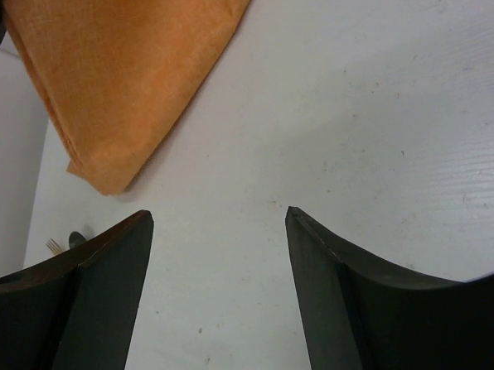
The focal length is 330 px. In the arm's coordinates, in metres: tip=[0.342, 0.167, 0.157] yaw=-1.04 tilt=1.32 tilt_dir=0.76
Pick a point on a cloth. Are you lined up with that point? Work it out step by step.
Cloth: pixel (122, 64)
Where the gripper would land if lowered vertically: (343, 245)
Gap right in the picture: about -0.191 m
Gap up in the picture: about 0.213 m
Picture right, in the arm's axes = (cos(yaw), sin(yaw)) = (cos(-1.04), sin(-1.04)) = (0.506, -0.862)
Picture up, in the arm's axes = (-sin(yaw), cos(yaw)) = (0.862, 0.506)
Move = gap right * picture right + gap up * picture up = -0.191 * (0.506, -0.862) + 0.213 * (0.862, 0.506) = (0.087, 0.272) m
Target = tip + move = (0.342, 0.167) + (0.087, 0.272) = (0.429, 0.439) m
Length of the move = sqrt(0.087^2 + 0.272^2) = 0.286 m
Lined up (within 0.02 m)? 0.286 >= 0.02, so no
